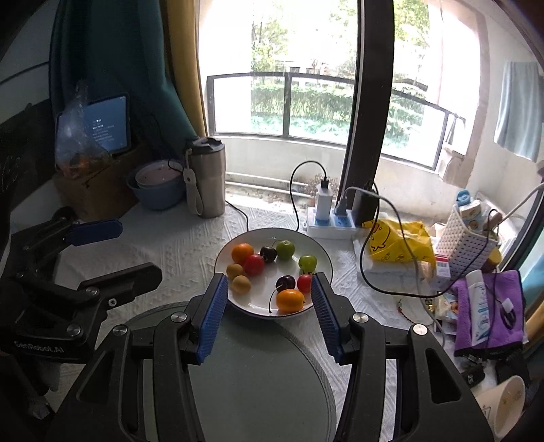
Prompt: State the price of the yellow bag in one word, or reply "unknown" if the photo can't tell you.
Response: Unknown

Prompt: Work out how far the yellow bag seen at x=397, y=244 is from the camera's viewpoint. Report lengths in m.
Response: Maybe 0.291 metres.

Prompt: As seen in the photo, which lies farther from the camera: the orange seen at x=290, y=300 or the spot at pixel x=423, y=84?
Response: It's the spot at pixel x=423, y=84.

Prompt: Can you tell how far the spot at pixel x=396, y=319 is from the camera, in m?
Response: 0.248 metres or so.

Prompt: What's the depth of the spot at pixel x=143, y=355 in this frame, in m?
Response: The spot at pixel x=143, y=355 sits about 0.061 metres away.

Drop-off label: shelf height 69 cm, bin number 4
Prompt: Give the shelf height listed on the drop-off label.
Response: 69 cm

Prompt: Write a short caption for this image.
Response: Robot workspace by a sunny window

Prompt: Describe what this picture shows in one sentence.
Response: Black robot arms and grippers surround a table holding a round white tray of fruit and vegetables, with a yellow bag, cables and other items nearby in front of a bright window.

